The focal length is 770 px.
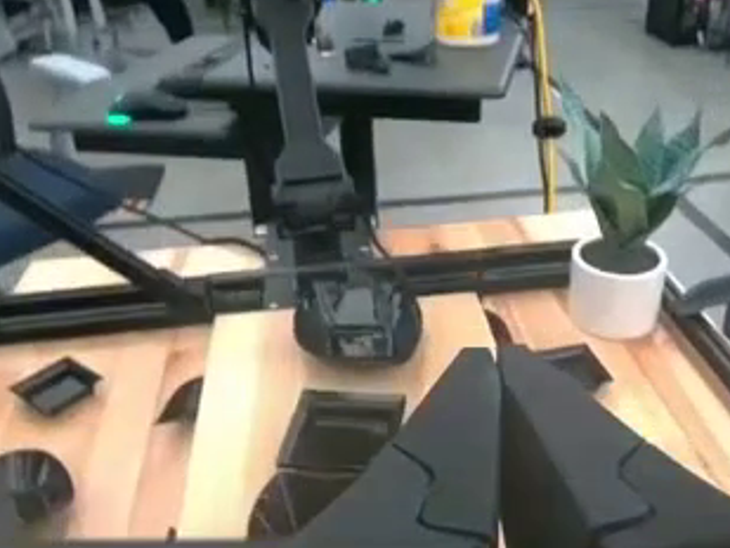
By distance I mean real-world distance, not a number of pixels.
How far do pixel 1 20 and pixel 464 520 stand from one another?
5.344 meters

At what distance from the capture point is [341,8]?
1.411 meters

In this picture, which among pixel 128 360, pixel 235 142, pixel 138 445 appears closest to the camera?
pixel 138 445

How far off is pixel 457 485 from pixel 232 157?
46.74 inches

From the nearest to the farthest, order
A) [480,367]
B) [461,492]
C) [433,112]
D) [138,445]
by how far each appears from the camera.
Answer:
[461,492] → [480,367] → [138,445] → [433,112]

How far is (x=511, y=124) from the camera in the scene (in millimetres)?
3480

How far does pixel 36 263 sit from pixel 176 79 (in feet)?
1.566

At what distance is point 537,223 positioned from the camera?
960mm

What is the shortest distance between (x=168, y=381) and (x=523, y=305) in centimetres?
37.4

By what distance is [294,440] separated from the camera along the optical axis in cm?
42.3

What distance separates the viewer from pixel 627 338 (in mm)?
763

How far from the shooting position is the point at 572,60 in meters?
4.664

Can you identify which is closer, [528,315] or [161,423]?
[161,423]

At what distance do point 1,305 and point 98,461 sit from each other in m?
0.288

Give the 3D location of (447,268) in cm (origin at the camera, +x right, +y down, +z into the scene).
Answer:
(9.8, -0.7, 89.1)

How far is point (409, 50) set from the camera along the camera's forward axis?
3.903ft

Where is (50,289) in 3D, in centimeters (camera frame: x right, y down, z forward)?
(-35.5, 1.7, 90.0)

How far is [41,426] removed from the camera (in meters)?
0.703

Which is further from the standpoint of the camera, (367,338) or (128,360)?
(128,360)

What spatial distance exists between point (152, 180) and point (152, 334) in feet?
6.729

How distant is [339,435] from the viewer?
42.6 cm

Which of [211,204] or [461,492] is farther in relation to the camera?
[211,204]

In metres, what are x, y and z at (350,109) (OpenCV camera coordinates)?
(-0.018, -0.236, 1.099)
